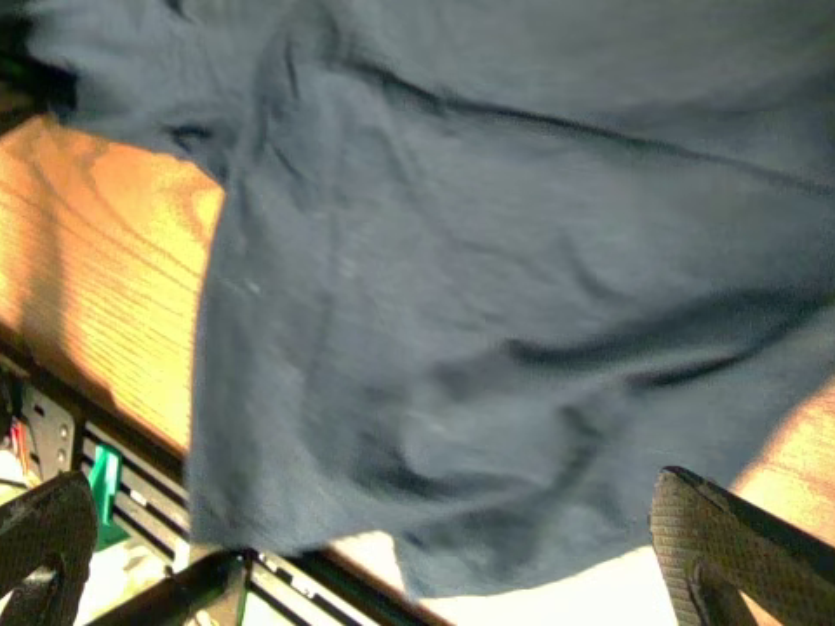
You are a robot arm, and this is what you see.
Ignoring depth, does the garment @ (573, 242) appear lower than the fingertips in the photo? No.
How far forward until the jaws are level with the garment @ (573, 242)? Roughly 14.6 cm.
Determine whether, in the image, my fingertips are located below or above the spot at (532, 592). The fingertips appear above the spot at (532, 592) in the image.
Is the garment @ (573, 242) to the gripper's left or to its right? Looks like right.
